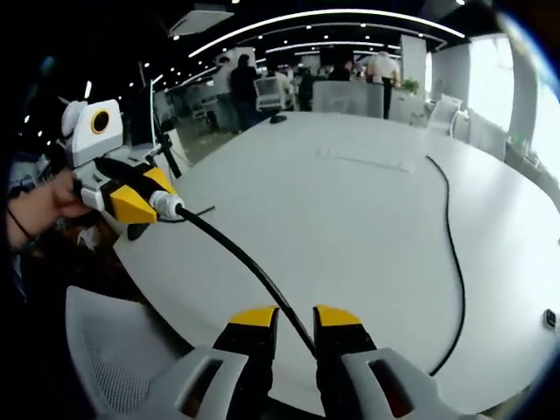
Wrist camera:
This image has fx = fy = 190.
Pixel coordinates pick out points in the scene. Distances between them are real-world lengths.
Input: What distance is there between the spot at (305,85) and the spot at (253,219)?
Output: Roughly 2692 mm in a straight line.
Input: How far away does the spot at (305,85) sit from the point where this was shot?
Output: I'd say 2210 mm.
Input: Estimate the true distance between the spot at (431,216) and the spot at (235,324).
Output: Around 416 mm, point to point.
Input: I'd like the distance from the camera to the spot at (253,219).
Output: Estimated at 379 mm.
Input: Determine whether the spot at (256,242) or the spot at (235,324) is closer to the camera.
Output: The spot at (235,324) is closer.
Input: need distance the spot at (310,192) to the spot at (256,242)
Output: About 171 mm.
